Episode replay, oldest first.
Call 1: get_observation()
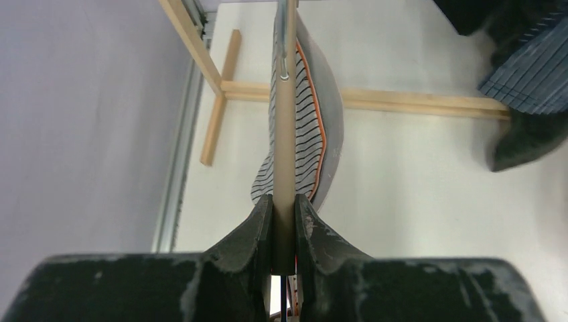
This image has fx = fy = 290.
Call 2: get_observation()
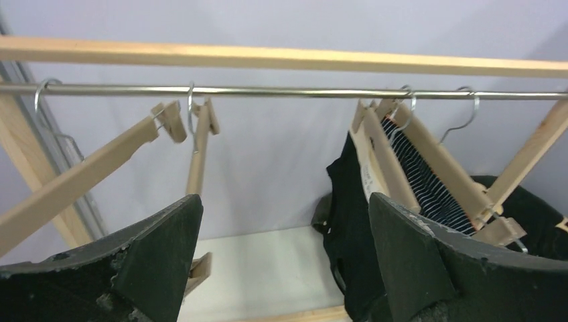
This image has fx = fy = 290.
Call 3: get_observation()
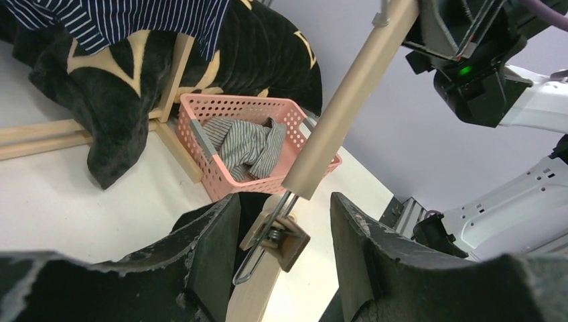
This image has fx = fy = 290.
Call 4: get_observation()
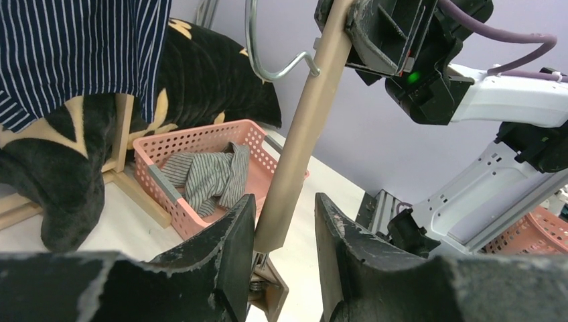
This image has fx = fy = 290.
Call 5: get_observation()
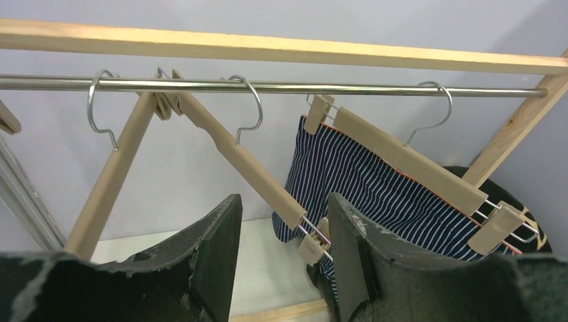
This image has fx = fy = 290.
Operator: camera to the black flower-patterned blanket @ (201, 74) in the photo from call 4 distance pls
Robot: Seen from the camera, the black flower-patterned blanket @ (201, 74) in the photo from call 4 lies at a depth of 23 inches.
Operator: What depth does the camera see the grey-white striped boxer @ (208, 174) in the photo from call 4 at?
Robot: In camera coordinates, the grey-white striped boxer @ (208, 174) in the photo from call 4 has a depth of 22 inches.
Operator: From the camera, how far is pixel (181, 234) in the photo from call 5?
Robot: Pixel (181, 234) in the photo from call 5 is at a depth of 4 inches.
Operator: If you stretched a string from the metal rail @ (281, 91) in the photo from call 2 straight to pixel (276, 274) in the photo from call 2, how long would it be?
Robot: The Euclidean distance from the metal rail @ (281, 91) in the photo from call 2 to pixel (276, 274) in the photo from call 2 measures 23 inches.
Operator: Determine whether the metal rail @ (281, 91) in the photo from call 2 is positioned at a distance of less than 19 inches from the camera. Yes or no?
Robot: yes
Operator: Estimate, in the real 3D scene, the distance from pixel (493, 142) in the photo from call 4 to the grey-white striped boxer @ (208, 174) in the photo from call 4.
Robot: The direct distance between pixel (493, 142) in the photo from call 4 and the grey-white striped boxer @ (208, 174) in the photo from call 4 works out to 20 inches.
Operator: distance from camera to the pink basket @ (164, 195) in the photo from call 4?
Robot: Looking through the camera, the pink basket @ (164, 195) in the photo from call 4 is about 19 inches away.
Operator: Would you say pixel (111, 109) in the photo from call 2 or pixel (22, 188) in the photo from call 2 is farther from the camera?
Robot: Of the pair pixel (111, 109) in the photo from call 2 and pixel (22, 188) in the photo from call 2, the one farther out is pixel (111, 109) in the photo from call 2.
